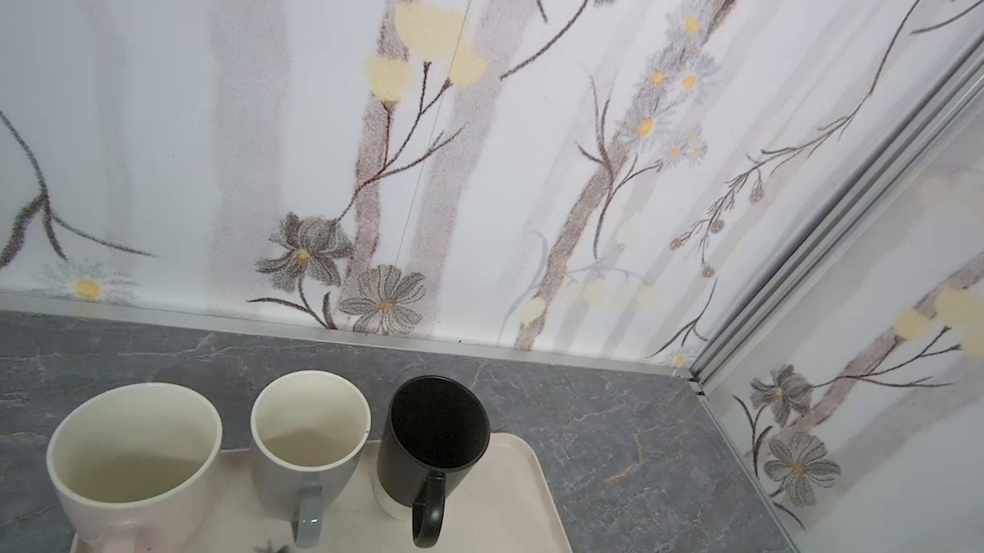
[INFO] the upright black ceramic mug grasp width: 7 centimetres
